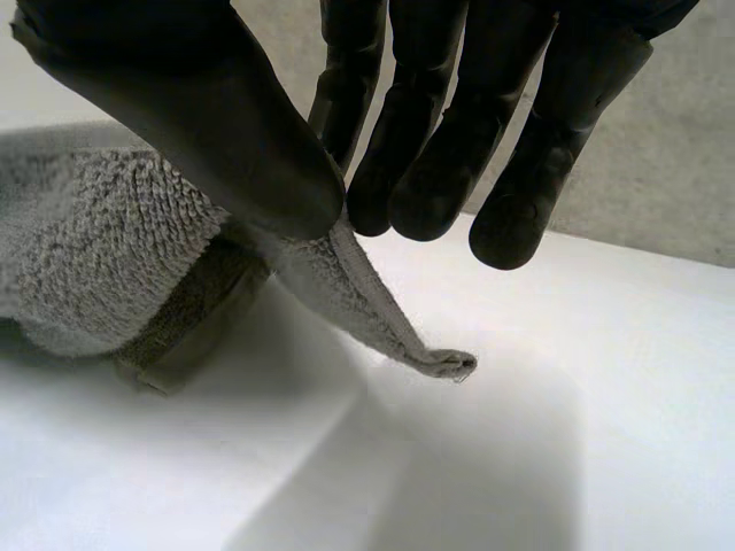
Prompt: From this vantage point, how far off is the spot at (670, 56) (mm)? Leave out the unit.
Response: 510

Prompt: I'd like the distance from the camera to the spot at (527, 380). [mm] Leave out the unit.
Response: 251

Prompt: Please compute the straight-line distance between the spot at (527, 380) and the spot at (648, 472). [mm] Leave out the unit.
Response: 71

Prompt: How much farther into the scene does the spot at (667, 418) lie than the spot at (679, 509) (mm)? Leave out the unit.
Response: 52

Prompt: Seen from the camera, which is farther off, the spot at (648, 472) or the spot at (566, 374)?
Response: spot at (566, 374)

Prompt: Report the depth value at the spot at (724, 161). [mm] Leave out the unit.
Response: 516

